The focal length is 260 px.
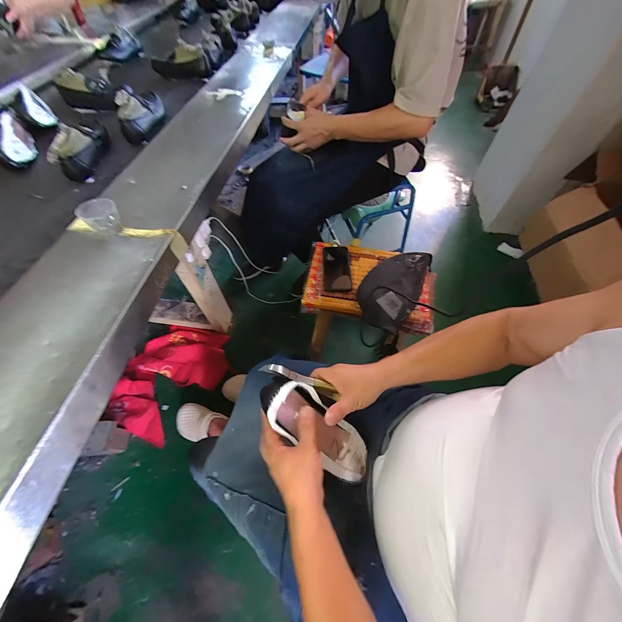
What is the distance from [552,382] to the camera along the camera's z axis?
252 mm

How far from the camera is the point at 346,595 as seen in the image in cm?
28.7

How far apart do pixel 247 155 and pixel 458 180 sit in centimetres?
128.3

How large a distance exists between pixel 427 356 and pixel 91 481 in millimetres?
1093

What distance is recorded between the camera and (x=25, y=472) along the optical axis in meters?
0.31

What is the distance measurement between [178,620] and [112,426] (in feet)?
1.77

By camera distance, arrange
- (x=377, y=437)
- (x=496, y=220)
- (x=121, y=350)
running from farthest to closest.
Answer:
(x=496, y=220) → (x=377, y=437) → (x=121, y=350)

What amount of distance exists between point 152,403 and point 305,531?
870mm

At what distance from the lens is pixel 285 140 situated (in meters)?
0.80

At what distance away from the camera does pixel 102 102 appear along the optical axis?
858mm

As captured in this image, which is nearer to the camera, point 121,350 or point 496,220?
point 121,350

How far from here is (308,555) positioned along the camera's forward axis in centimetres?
30.6

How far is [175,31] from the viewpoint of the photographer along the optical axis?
1.46 meters

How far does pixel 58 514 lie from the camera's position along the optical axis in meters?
0.79

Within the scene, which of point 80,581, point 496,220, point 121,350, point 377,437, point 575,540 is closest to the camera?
point 575,540

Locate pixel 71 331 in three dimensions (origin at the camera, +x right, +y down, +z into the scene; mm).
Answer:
(-378, 32, 418)

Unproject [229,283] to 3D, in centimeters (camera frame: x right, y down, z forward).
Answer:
(-36.4, -12.3, 118.6)

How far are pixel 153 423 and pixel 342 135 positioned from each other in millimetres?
1131

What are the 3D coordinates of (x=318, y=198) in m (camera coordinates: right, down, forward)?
(0.025, -0.378, 0.888)

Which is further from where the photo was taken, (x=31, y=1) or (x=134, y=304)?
(x=31, y=1)

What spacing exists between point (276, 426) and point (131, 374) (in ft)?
2.83

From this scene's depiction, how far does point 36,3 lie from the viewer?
1.03 m

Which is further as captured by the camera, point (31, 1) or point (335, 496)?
point (31, 1)
